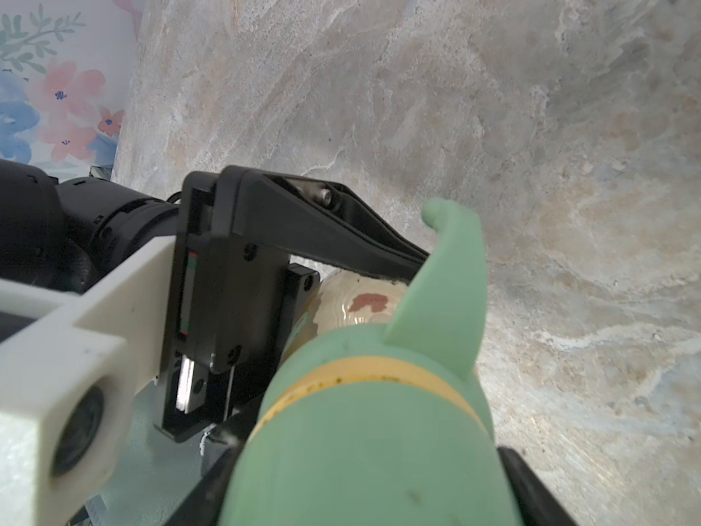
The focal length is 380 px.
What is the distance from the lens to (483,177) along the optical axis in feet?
0.852

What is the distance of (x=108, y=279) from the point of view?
113 millimetres

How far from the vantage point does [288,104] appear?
37.4 cm

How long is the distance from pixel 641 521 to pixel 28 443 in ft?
0.941

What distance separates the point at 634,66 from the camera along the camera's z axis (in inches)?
8.03

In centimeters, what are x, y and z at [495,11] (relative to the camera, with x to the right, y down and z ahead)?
(10.0, -16.1, 25.0)

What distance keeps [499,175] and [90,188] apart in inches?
9.34

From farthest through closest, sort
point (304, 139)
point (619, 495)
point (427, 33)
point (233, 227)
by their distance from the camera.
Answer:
point (304, 139)
point (427, 33)
point (619, 495)
point (233, 227)

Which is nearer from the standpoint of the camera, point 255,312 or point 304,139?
point 255,312

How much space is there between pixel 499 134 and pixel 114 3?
61.2 centimetres

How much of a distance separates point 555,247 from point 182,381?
0.714 feet

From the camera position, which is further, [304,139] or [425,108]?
[304,139]

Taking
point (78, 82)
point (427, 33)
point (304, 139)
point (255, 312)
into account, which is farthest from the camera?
point (78, 82)

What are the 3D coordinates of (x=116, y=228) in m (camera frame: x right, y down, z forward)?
(-0.102, -0.015, 0.176)

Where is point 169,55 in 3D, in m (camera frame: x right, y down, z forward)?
(-0.231, -0.251, 0.505)

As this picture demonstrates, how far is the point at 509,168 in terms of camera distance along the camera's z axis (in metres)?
0.249

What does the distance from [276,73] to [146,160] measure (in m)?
0.270

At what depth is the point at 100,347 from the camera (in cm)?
8.8

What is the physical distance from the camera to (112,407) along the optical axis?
0.302ft

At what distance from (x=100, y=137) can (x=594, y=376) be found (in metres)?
0.742

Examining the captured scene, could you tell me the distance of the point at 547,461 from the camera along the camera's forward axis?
9.51 inches

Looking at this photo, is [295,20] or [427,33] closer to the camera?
[427,33]

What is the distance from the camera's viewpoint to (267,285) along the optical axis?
6.33 inches
